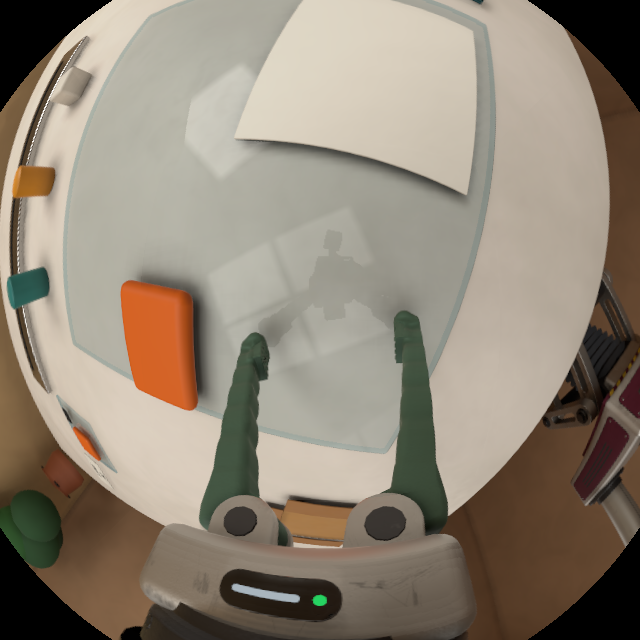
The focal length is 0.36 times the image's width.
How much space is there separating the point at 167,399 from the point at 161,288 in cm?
11.7

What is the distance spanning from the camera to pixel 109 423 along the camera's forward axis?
0.923ft

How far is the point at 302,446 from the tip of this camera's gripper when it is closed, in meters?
0.153

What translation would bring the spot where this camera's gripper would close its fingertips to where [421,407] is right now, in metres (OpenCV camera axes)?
(0.029, 0.019, -0.100)

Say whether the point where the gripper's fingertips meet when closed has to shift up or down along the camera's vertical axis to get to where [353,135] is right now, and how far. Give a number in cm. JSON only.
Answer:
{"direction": "up", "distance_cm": 14.7}

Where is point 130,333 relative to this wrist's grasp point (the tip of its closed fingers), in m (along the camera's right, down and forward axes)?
(-0.193, 0.001, -0.001)

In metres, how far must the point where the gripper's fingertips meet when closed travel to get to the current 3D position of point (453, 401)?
0.162

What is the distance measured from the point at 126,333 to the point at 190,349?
0.260 ft

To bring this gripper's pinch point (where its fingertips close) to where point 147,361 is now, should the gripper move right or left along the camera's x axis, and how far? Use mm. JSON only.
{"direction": "left", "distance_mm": 178}

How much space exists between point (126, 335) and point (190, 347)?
80 millimetres

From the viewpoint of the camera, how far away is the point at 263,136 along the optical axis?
0.431 ft

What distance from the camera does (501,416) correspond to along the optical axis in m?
0.218

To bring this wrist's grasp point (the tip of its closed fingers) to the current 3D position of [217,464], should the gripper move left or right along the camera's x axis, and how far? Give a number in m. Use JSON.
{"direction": "left", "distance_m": 0.042}

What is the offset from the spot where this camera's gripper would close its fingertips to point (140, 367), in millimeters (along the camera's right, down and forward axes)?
(-194, 37, 11)

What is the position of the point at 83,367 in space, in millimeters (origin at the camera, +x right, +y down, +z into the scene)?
(-410, 82, 240)

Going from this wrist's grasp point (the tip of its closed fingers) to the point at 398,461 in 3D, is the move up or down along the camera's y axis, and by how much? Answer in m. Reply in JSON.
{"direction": "down", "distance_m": 0.028}

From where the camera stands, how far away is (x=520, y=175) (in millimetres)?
129

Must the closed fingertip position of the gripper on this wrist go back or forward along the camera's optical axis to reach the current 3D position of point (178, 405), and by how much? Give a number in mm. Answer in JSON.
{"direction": "forward", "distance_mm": 23}

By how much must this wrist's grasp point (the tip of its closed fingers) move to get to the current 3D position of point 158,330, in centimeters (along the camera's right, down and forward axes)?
(-15.0, -0.3, -0.5)

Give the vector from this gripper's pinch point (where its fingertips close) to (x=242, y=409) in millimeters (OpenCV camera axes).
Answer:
(-41, 26, -83)
